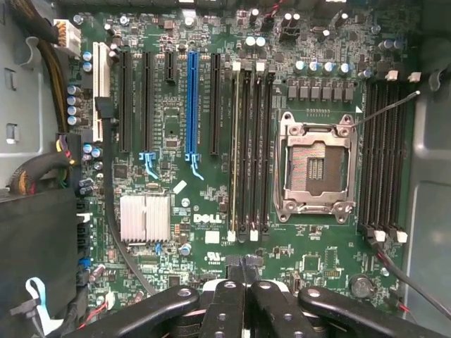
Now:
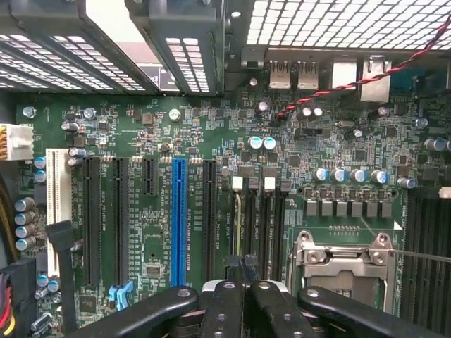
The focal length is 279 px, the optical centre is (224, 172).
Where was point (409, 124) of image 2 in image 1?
[367, 31]
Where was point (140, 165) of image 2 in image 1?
[162, 60]
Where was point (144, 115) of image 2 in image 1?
[166, 21]
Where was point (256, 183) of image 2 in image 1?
[250, 67]
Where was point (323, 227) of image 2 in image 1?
[302, 110]
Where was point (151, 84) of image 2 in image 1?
out of view
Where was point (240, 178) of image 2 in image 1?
[238, 64]
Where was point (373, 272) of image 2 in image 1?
[340, 142]
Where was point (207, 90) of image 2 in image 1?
[214, 0]
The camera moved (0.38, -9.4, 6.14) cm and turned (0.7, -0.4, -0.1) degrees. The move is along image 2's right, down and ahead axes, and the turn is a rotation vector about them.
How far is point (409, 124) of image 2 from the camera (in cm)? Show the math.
In image 1: (367, 31)
Lens distortion: small
Without the rotation = (367, 31) rotated by (-0.7, 0.4, 0.1) degrees = (369, 35)
Shift in y = 35 - 124 = -89 px
Pixels from centre = 35 - 172 = -137 px
Depth = (focal length × move down - pixels from centre × move ahead) / shift = (279 × (-9.4) - (-137) × 6.14) / (-89) = (-2622.6 - (-841.18)) / (-89) = -1781.42 / (-89) = 20.0 cm
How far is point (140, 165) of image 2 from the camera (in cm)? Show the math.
In image 1: (162, 60)
Lens distortion: small
Without the rotation = (162, 60) rotated by (-0.7, 0.4, 0.1) degrees = (165, 64)
Shift in y = 64 - 165 = -101 px
Pixels from centre = 64 - 172 = -108 px
Depth = (focal length × move down - pixels from centre × move ahead) / shift = (279 × (-9.4) - (-108) × 6.14) / (-101) = (-2622.6 - (-663.12)) / (-101) = -1959.48 / (-101) = 19.4 cm
